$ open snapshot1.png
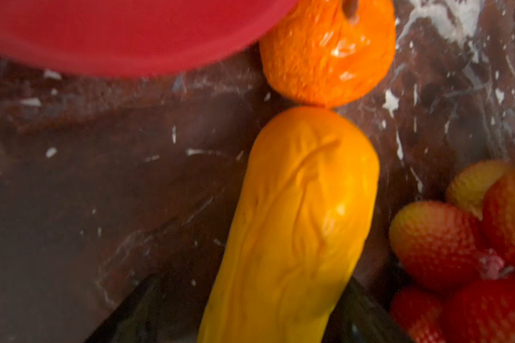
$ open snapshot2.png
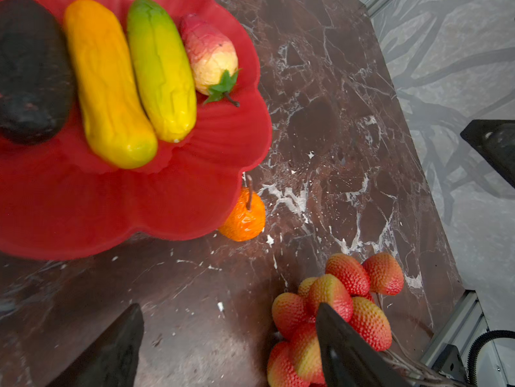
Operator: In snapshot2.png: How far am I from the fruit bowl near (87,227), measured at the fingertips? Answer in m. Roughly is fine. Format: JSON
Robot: {"answer_m": 0.09}
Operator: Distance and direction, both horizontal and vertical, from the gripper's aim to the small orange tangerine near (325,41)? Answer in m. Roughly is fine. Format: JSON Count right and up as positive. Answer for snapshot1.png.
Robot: {"right_m": 0.02, "up_m": 0.08}
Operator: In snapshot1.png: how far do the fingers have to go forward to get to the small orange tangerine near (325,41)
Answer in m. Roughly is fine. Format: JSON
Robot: {"answer_m": 0.02}
